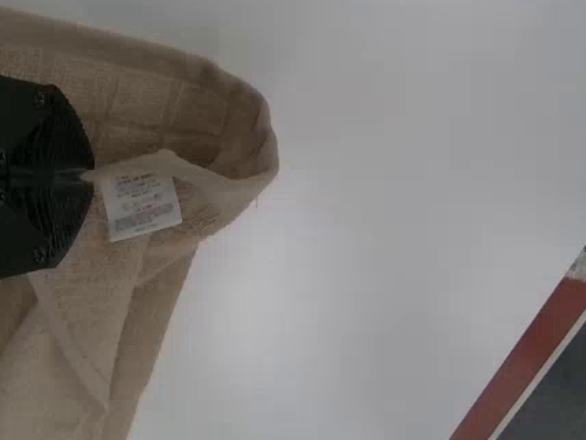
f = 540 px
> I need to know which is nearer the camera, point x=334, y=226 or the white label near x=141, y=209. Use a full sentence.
Looking at point x=334, y=226 and the white label near x=141, y=209, the camera sits closer to the white label near x=141, y=209.
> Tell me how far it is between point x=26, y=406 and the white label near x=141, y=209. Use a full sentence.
A straight line from point x=26, y=406 to the white label near x=141, y=209 would be 5.4 inches long.
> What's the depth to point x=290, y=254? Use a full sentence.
Seen from the camera, point x=290, y=254 lies at a depth of 14.0 inches.
